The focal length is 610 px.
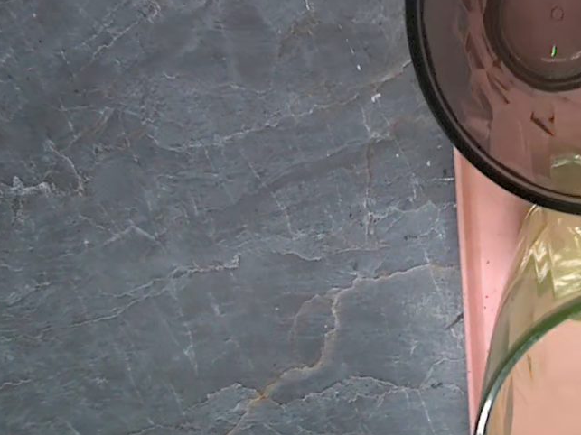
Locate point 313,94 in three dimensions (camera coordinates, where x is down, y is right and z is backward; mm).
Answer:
(-53, 12, -281)

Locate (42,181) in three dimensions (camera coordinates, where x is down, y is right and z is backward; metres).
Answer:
(-0.019, -0.111, -0.339)

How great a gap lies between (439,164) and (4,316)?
0.233 meters

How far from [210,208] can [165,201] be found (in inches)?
0.87

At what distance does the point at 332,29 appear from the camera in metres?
0.269

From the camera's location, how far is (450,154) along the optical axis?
0.267m

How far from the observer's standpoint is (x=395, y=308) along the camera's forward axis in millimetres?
296

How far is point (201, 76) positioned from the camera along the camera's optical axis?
0.296 m

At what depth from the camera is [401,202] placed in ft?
0.921

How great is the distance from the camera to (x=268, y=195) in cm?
30.2

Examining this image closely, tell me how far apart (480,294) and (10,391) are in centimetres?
24.8

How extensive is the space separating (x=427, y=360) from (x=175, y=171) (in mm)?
146

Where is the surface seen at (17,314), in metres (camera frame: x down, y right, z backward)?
(0.041, -0.127, -0.365)

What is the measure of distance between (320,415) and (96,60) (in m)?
0.191

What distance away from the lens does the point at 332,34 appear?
27.0 cm

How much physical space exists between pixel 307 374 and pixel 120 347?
95 mm

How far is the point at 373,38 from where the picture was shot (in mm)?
264

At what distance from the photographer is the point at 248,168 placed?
0.989ft
